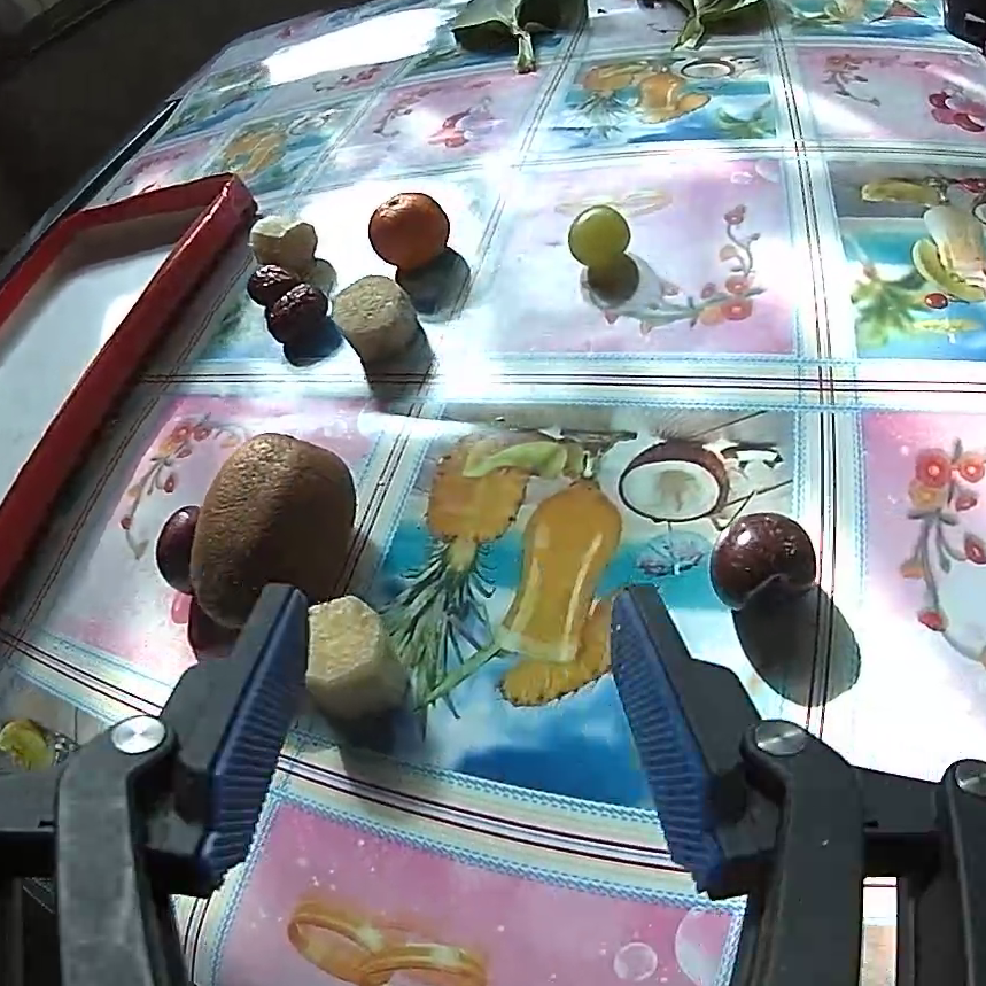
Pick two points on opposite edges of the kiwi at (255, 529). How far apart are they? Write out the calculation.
Physical size ≈ 4.7 cm
Endpoints: (197, 518), (348, 548)
Apparent size = sqrt((348 - 197)^2 + (548 - 518)^2) = 154 px
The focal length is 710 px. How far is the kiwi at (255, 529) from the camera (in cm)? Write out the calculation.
Depth = focal length * physical size / apparent size = 710 * 4.7 / 154 = 21.7 cm
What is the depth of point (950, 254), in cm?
22.2
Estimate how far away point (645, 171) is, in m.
0.312
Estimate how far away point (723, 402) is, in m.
0.217
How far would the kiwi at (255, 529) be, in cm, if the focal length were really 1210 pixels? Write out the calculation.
Depth = focal length * physical size / apparent size = 1210 * 4.7 / 154 = 36.9 cm
